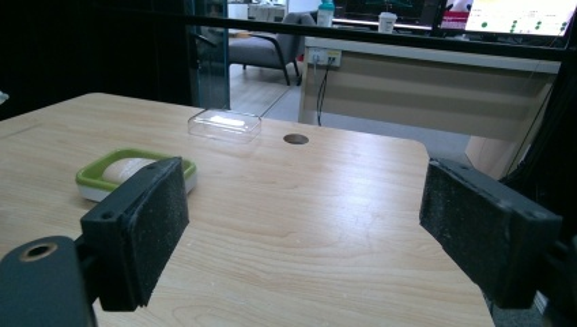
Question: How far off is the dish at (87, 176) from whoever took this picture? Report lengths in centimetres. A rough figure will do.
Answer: 37 centimetres

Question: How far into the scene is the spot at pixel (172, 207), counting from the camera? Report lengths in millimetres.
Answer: 87 millimetres

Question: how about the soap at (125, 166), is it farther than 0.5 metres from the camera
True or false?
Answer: false

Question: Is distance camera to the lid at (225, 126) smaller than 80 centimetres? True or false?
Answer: true

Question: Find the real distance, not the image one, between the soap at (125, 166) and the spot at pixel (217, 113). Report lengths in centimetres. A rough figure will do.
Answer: 26 centimetres

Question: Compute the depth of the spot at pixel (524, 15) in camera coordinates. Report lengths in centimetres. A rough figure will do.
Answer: 145 centimetres

